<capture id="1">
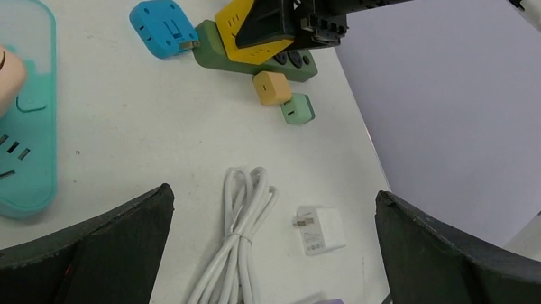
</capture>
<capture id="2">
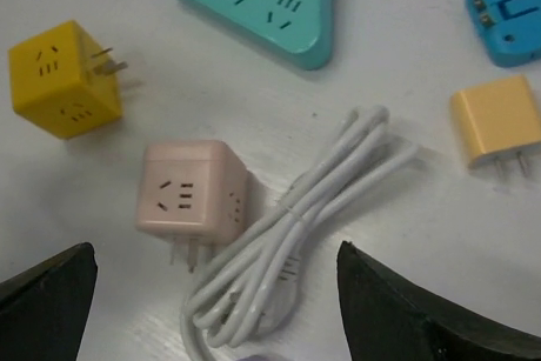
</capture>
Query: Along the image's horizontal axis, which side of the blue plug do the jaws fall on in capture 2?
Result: left
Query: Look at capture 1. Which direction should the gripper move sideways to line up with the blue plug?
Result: left
